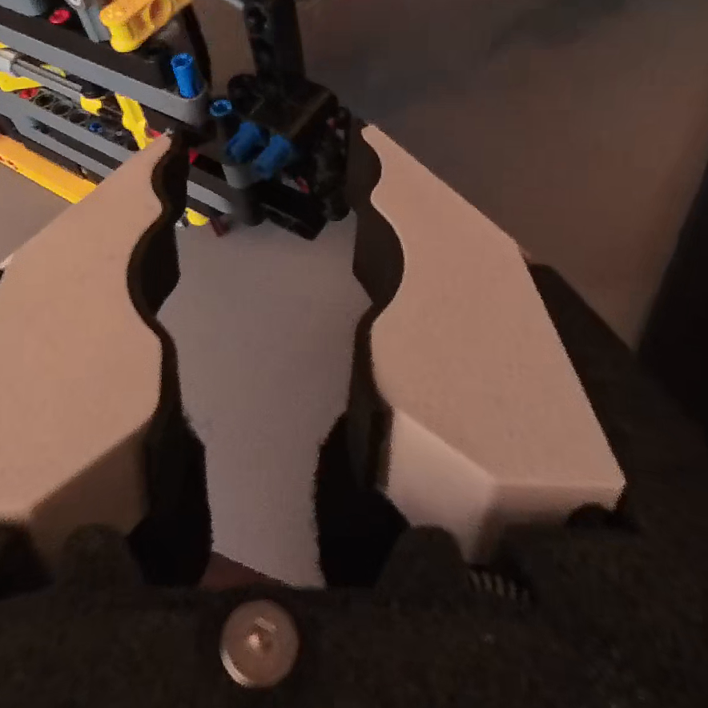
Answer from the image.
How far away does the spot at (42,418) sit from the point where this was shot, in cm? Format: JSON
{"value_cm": 7.2}

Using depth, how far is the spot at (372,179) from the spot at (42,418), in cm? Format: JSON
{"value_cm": 7.0}

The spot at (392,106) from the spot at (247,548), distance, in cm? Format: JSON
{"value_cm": 15.2}

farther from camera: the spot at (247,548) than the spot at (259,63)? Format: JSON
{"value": true}

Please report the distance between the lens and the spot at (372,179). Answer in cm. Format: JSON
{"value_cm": 11.5}

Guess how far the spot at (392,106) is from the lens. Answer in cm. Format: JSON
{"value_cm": 22.5}

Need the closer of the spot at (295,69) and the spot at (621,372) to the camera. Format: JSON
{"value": "spot at (621,372)"}

